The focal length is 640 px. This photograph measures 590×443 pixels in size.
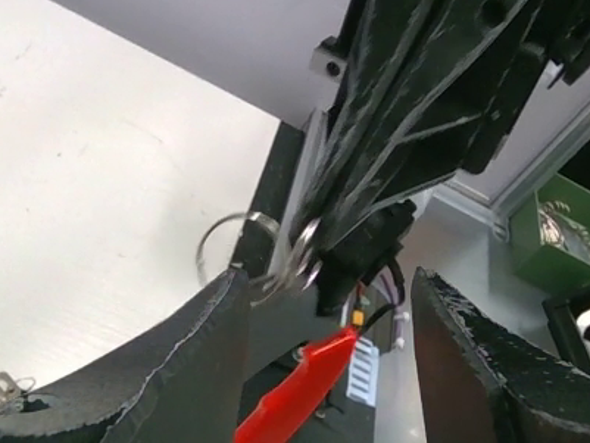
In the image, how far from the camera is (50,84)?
65.9cm

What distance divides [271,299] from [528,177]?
2.472ft

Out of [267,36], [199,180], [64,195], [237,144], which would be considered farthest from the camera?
[267,36]

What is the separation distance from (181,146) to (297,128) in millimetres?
242

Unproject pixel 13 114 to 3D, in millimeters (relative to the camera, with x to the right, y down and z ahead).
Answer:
(-262, -101, 613)

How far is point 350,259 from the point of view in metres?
0.542

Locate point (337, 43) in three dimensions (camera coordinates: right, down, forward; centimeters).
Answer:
(1.7, -6.8, 24.3)

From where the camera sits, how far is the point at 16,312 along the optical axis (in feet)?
1.590

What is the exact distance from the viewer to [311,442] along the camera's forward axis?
1.707 feet

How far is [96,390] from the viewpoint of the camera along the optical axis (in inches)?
3.15

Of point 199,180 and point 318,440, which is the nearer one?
point 318,440

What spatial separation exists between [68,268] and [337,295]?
234 millimetres

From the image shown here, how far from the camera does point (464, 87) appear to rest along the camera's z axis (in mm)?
212

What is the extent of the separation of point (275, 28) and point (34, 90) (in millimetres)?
299

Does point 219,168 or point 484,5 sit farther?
point 219,168

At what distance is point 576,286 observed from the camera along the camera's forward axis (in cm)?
79.7

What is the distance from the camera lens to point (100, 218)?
57.7cm
